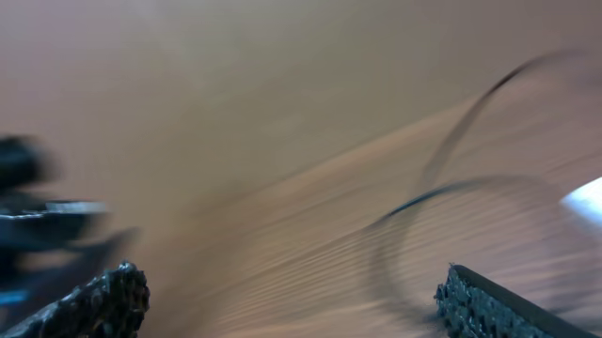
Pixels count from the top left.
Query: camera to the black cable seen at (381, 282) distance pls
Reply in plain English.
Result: Looks like 12.6 inches.
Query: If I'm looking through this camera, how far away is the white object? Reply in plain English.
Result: 10.8 inches or so.
